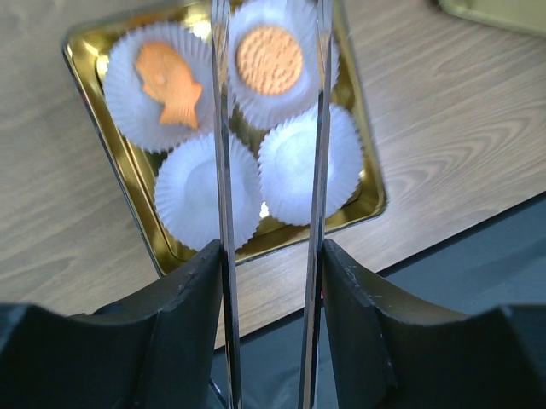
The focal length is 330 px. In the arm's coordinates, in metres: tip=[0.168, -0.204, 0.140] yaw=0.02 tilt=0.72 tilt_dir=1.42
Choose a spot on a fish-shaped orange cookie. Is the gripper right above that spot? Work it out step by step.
Fish-shaped orange cookie: at (165, 82)
Where the gripper would land: (253, 206)
Offset right in the image ≈ -0.059 m
Offset up in the image ≈ 0.089 m
Image right, in the arm's axes = (cos(yaw), sin(yaw)) = (cos(0.02), sin(0.02)) = (1.000, 0.020)
Image up, in the arm's axes = (-sin(yaw), cos(yaw)) = (-0.020, 1.000)
Move = offset right · image right + offset up · image up = -0.059 · (1.000, 0.020) + 0.089 · (-0.020, 1.000) = (-0.061, 0.088) m
Goal = tip + move = (0.168, -0.204) + (-0.061, 0.088) = (0.107, -0.116) m
Distance to move = √((-0.061)² + 0.088²) = 0.107 m
Lined up (within 0.02 m)? 0.107 ≥ 0.02, so no
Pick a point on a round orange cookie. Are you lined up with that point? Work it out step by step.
Round orange cookie: at (269, 59)
Where the gripper would land: (253, 206)
Offset right in the image ≈ 0.014 m
Offset up in the image ≈ 0.108 m
Image right, in the arm's axes = (cos(yaw), sin(yaw)) = (cos(0.02), sin(0.02)) = (1.000, 0.020)
Image up, in the arm's axes = (-sin(yaw), cos(yaw)) = (-0.020, 1.000)
Move = offset right · image right + offset up · image up = 0.014 · (1.000, 0.020) + 0.108 · (-0.020, 1.000) = (0.012, 0.108) m
Goal = tip + move = (0.168, -0.204) + (0.012, 0.108) = (0.180, -0.096) m
Distance to move = √(0.012² + 0.108²) = 0.109 m
Lined up (within 0.02 m)? 0.109 ≥ 0.02, so no
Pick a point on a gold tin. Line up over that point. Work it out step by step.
Gold tin: at (128, 169)
Where the gripper would land: (253, 206)
Offset right in the image ≈ -0.086 m
Offset up in the image ≈ 0.030 m
Image right, in the arm's axes = (cos(yaw), sin(yaw)) = (cos(0.02), sin(0.02)) = (1.000, 0.020)
Image up, in the arm's axes = (-sin(yaw), cos(yaw)) = (-0.020, 1.000)
Move = offset right · image right + offset up · image up = -0.086 · (1.000, 0.020) + 0.030 · (-0.020, 1.000) = (-0.087, 0.028) m
Goal = tip + move = (0.168, -0.204) + (-0.087, 0.028) = (0.081, -0.176) m
Distance to move = √((-0.087)² + 0.028²) = 0.091 m
Already lined up (within 0.02 m)? 0.091 ≥ 0.02, so no
